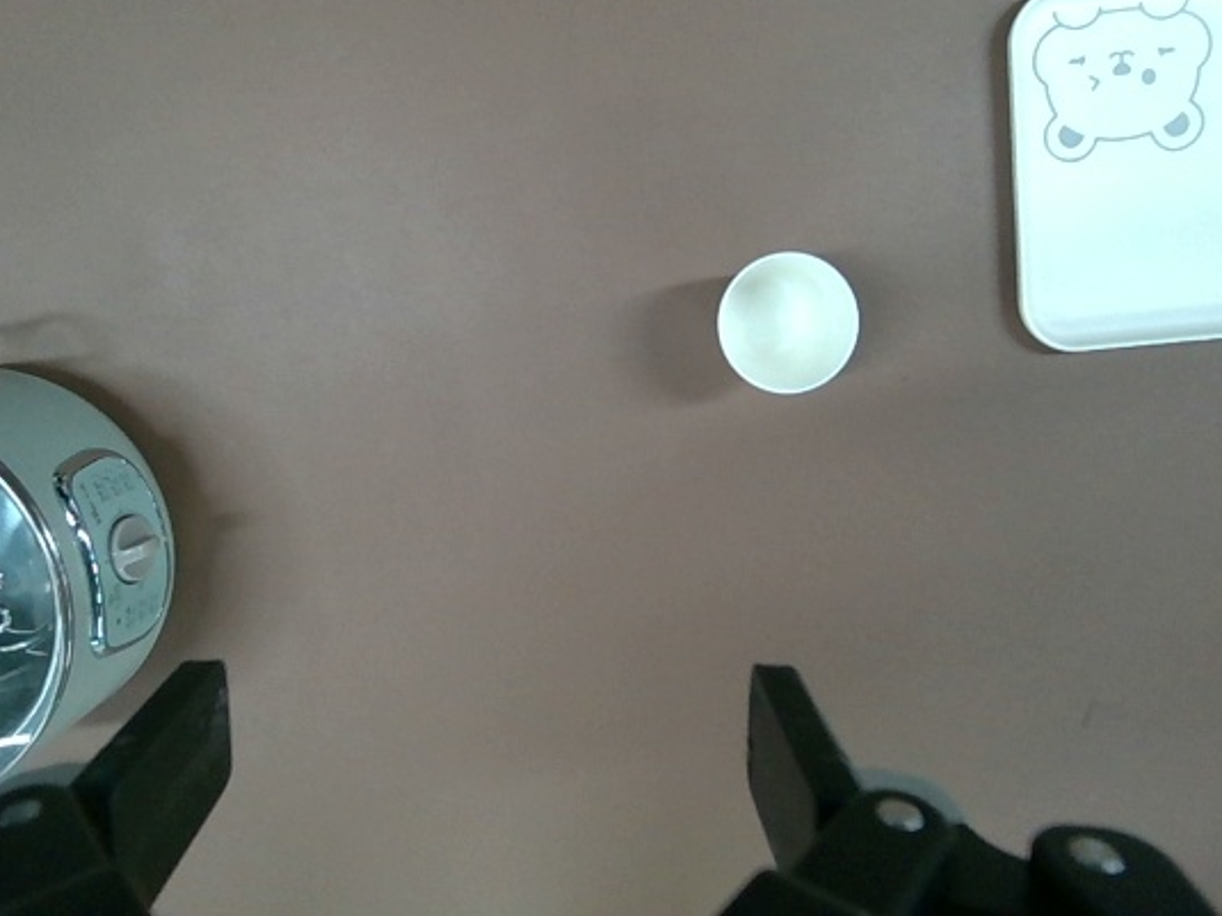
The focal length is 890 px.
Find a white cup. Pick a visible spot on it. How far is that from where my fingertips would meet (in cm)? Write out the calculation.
Where the fingertips would meet: pixel (488, 712), depth ≈ 16.4 cm
White cup: pixel (789, 311), depth ≈ 56.4 cm
Forward = object depth - fingertip depth = 56.4 - 16.4 = 40.0 cm
Right of the fingertips ≈ 16.6 cm
Down from the fingertips ≈ -10.4 cm
Straight-line distance = √(forward² + right² + down²) = √(40.0² + 16.6² + (-10.4)²) = 44.5 cm
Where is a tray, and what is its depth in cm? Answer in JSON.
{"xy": [1138, 71], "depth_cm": 53.2}
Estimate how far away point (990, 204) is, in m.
0.550
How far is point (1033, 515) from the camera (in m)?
0.570
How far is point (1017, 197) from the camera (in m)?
0.544
